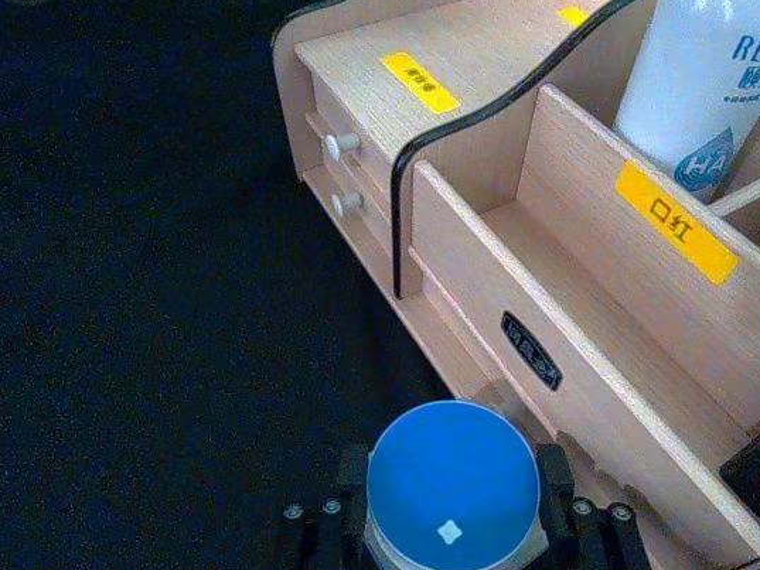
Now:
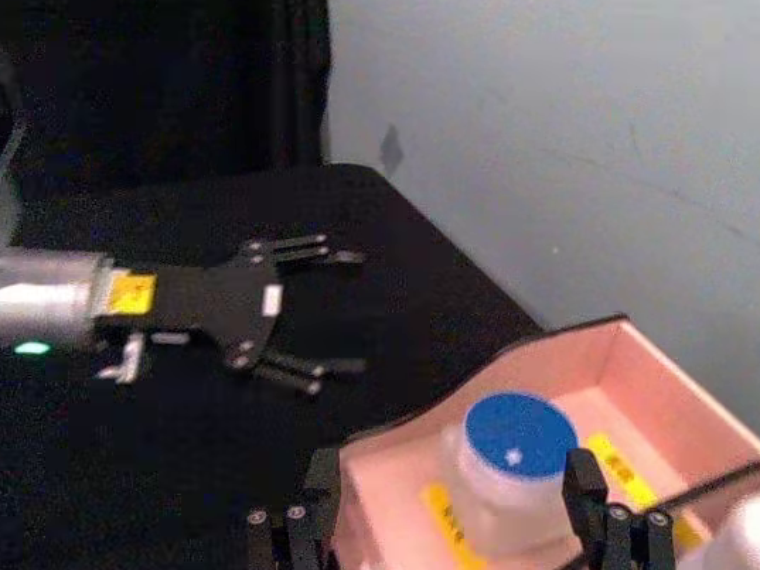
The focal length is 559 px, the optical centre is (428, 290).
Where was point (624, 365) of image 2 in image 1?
out of view
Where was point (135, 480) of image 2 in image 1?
[76, 145]
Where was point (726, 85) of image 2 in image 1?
out of view
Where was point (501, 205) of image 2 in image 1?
out of view
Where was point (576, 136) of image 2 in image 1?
out of view
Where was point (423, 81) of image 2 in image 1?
out of view
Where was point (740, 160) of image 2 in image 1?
out of view
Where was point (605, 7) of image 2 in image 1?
out of view
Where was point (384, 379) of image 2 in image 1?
hidden
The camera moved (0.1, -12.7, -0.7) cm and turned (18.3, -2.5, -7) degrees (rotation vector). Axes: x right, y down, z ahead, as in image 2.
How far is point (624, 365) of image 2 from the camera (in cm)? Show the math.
In image 1: out of view, so can't triangulate
Depth ~ 33.8 cm
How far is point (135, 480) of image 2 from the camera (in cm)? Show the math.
In image 1: (76, 145)
Lens distortion: small
Without the rotation = (76, 145) rotated by (-18.3, 2.5, 7) degrees = (131, 290)
Disparity in y = 290 - 480 = -190 px
Pixels from centre = 290 - 290 = 0 px
Depth = (focal length * move down - pixels from centre * move ahead) / disparity = (559 * (-12.7) - 0 * (-0.7)) / (-190) = (-7099.3 - 0) / (-190) = -7099.3 / (-190) = 37.4 cm
